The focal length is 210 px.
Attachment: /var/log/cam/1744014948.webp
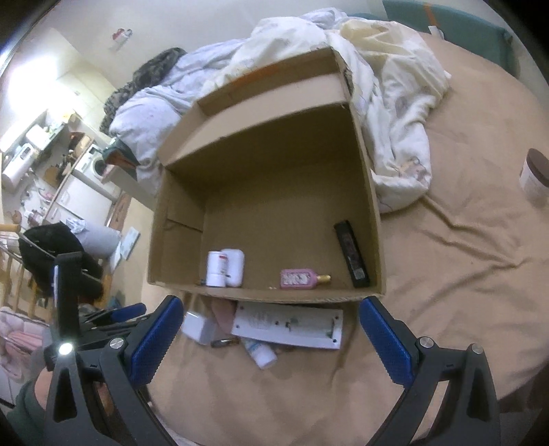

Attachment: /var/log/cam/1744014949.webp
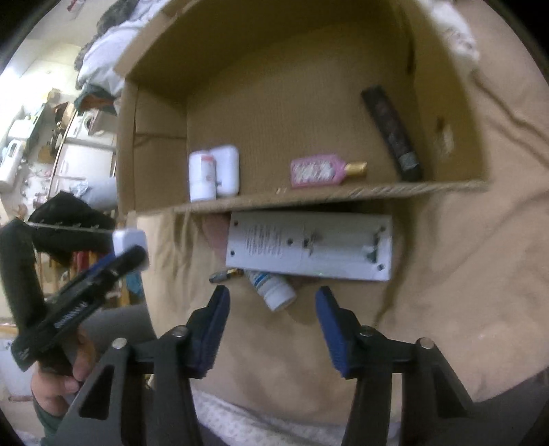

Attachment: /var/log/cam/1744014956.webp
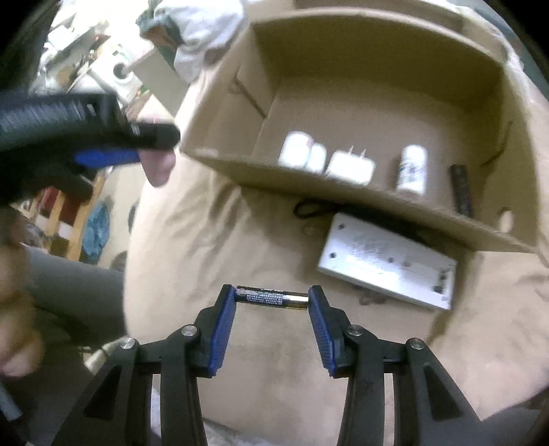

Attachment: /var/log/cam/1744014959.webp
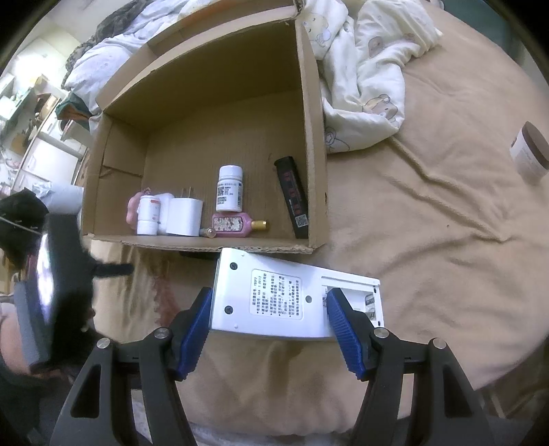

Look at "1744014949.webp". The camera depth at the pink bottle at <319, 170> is 0.155 m.
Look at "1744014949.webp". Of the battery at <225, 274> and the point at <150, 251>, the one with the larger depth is the point at <150, 251>.
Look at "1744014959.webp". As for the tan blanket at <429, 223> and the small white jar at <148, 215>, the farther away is the small white jar.
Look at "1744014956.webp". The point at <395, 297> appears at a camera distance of 0.154 m.
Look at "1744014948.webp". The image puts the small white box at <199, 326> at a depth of 0.262 m.
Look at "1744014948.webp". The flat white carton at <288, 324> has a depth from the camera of 0.214 m.
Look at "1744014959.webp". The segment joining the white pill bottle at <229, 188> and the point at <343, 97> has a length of 0.158 m.
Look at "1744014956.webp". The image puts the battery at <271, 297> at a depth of 0.115 m.
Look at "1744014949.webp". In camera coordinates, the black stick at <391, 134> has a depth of 0.123 m.
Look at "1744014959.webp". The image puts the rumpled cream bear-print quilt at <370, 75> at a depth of 0.186 m.
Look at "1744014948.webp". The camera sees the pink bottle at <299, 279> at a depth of 0.248 m.
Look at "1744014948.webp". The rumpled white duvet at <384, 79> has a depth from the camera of 0.263 m.
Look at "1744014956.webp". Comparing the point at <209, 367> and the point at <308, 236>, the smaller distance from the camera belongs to the point at <209, 367>.
